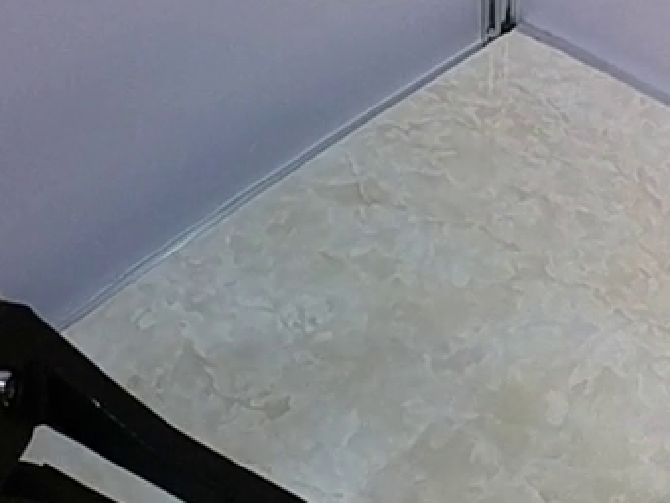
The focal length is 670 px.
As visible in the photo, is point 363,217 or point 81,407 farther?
point 363,217

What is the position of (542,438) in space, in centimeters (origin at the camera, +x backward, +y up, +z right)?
(-40.7, -12.0, 13.3)

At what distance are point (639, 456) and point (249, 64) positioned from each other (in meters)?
0.434

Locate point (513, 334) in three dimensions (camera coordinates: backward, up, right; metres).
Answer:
(-0.460, -0.058, 0.125)

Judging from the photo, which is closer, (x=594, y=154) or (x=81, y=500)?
(x=81, y=500)

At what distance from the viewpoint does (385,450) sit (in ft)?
1.372

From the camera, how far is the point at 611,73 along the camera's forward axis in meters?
0.638

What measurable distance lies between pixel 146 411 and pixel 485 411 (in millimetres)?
334

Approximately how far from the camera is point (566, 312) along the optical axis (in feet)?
1.522

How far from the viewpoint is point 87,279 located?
1.836 feet

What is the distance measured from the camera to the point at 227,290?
0.522 meters

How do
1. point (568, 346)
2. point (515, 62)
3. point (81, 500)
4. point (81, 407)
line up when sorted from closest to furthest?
point (81, 407), point (81, 500), point (568, 346), point (515, 62)

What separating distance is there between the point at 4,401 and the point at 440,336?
379mm

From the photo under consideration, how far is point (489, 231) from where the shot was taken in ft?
1.718

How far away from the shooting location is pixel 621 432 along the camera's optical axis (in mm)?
399

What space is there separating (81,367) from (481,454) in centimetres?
32.8

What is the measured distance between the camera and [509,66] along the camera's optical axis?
0.660m

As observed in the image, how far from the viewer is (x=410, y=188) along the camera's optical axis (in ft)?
1.856

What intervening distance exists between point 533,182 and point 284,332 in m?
0.243

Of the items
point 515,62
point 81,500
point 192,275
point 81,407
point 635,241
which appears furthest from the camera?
point 515,62

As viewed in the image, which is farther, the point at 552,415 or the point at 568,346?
the point at 568,346

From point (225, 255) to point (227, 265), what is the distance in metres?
0.010

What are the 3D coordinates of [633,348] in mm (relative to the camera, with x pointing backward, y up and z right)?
(-436, -68, 209)
